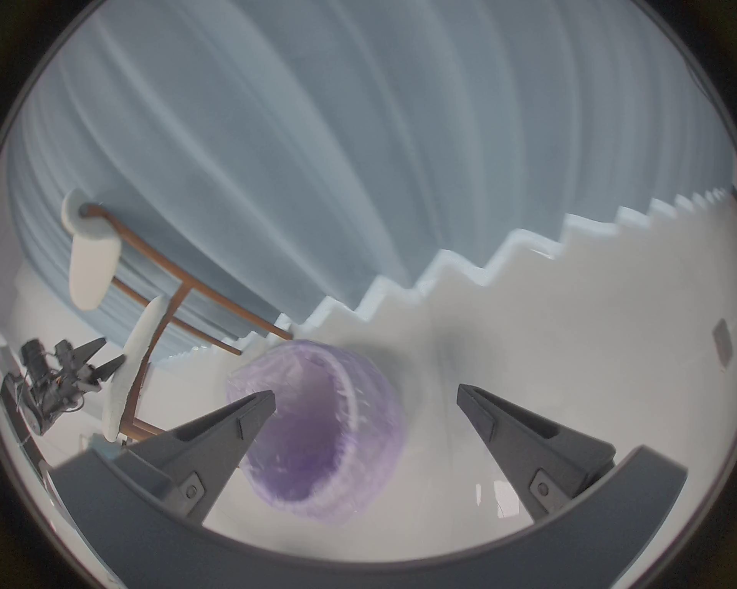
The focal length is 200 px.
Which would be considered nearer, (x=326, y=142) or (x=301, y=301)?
(x=326, y=142)

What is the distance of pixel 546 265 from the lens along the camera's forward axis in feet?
1.207

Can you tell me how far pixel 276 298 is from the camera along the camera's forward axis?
555 millimetres

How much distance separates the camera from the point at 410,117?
0.855 feet

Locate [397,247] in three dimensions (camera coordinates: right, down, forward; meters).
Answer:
(0.063, -0.099, 0.417)

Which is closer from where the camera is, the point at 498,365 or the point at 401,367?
the point at 498,365

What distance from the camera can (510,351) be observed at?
33.8 cm

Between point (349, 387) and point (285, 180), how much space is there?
35.2 cm

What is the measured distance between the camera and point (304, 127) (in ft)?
0.766

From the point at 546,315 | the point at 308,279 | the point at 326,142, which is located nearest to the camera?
the point at 326,142

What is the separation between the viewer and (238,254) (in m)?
0.443

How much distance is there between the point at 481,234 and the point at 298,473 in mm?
537

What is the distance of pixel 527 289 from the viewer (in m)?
0.375

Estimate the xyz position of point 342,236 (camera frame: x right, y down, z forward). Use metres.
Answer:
(-0.057, -0.129, 0.437)

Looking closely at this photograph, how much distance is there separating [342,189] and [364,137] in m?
0.107

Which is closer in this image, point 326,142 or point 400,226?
point 326,142

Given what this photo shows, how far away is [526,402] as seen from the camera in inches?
10.67

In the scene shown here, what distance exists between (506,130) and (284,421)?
57.0cm

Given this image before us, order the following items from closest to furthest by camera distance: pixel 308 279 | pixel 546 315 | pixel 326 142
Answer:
pixel 326 142
pixel 546 315
pixel 308 279

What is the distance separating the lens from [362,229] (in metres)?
0.443

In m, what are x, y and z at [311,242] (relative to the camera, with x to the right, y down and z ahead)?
(-0.117, -0.106, 0.397)

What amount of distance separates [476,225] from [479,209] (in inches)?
1.65

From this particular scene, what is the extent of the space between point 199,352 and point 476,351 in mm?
1461
